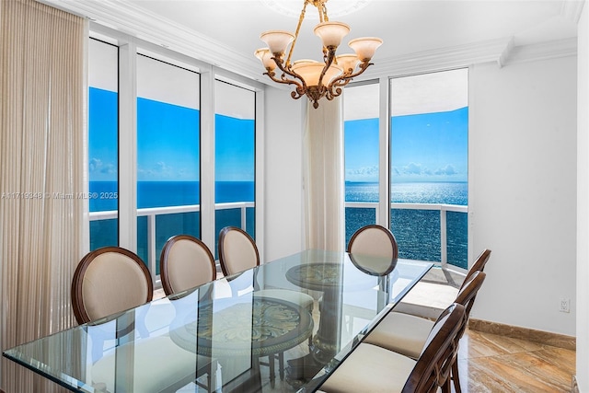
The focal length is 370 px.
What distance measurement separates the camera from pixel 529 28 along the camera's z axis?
291 centimetres

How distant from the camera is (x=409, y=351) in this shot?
2.01m

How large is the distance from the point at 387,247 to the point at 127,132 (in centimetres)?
233

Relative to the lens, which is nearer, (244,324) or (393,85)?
(244,324)

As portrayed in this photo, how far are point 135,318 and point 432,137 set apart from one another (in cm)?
411

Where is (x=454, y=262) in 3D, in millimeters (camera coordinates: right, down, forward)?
(2021, 839, 4691)

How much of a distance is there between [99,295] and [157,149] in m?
2.72

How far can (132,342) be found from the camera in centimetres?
147

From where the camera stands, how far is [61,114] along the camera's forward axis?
238cm

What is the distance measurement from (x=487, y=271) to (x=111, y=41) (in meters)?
3.81

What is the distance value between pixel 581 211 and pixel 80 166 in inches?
124

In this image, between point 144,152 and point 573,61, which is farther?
point 144,152

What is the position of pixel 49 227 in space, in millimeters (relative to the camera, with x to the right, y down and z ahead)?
(-1529, 195, 2311)

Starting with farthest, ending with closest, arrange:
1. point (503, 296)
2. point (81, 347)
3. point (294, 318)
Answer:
1. point (503, 296)
2. point (294, 318)
3. point (81, 347)

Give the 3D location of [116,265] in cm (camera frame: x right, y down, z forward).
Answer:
(-95, 37, 199)

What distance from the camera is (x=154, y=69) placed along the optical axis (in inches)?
148

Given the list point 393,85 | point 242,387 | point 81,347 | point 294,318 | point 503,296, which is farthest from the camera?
point 393,85

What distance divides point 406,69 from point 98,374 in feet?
11.7

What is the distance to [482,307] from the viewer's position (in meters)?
3.47

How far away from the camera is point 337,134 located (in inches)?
163

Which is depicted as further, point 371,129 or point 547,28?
point 371,129

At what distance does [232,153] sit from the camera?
16.0 feet

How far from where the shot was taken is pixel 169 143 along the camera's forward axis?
4.42 m
